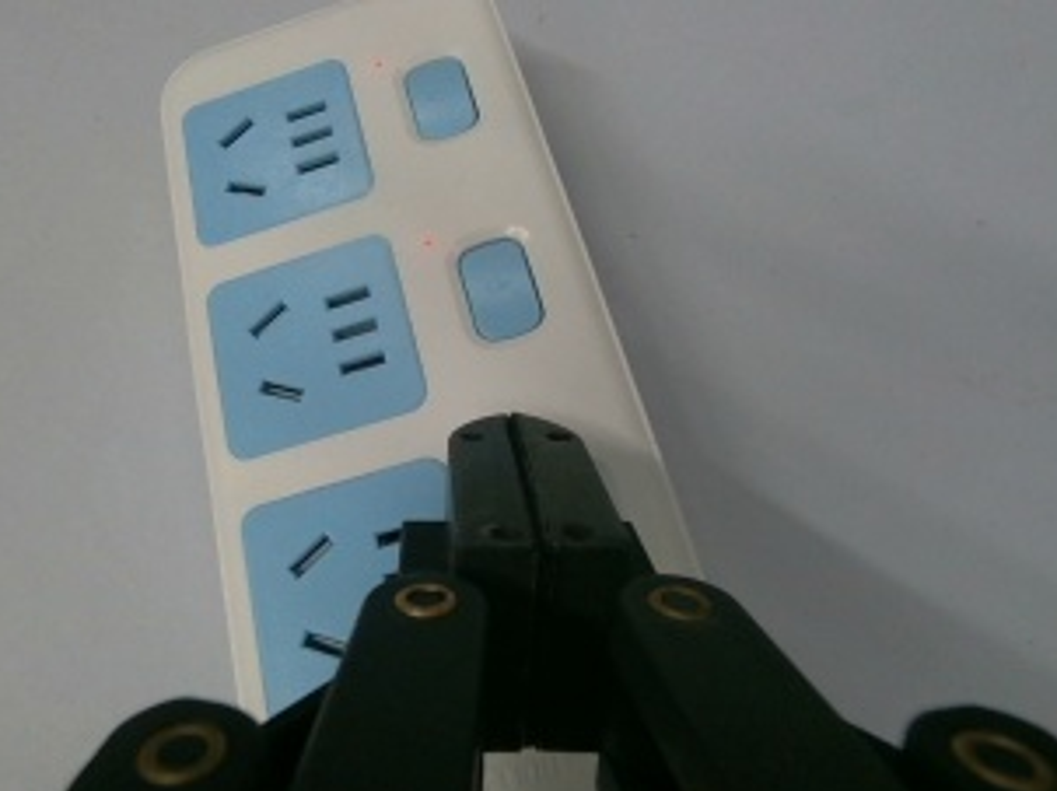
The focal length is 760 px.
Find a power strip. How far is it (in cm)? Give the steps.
Position in the image: (397, 313)
Edges: (197, 394), (589, 264)
Size in pixels = √((589 - 197)² + (394 - 264)²) = 413 px
Actual size ≈ 6.9 cm
Depth = focal length · actual size / size in pixels = 760 · 6.9 / 413 = 12.7 cm
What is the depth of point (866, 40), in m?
0.159
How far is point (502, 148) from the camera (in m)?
0.133
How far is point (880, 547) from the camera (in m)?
0.130
